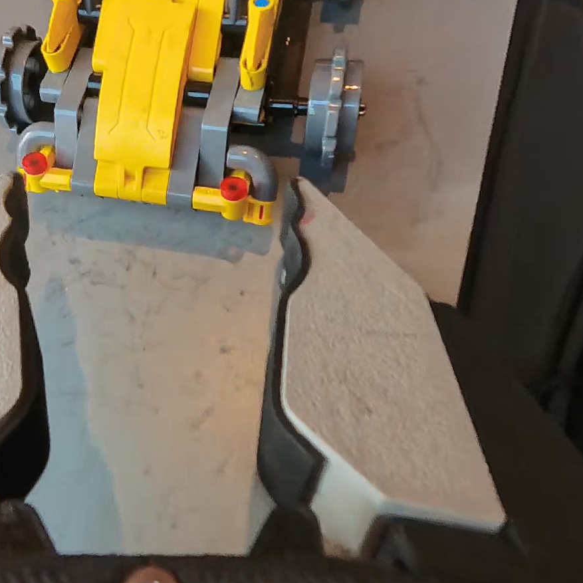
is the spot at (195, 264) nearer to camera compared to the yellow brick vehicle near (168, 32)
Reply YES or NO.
NO
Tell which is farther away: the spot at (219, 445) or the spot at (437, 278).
the spot at (437, 278)
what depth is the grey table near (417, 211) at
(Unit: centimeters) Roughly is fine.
19 cm
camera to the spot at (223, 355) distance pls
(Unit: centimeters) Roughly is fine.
17 cm
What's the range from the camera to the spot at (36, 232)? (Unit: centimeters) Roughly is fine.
18 cm
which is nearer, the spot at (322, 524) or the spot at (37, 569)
the spot at (37, 569)
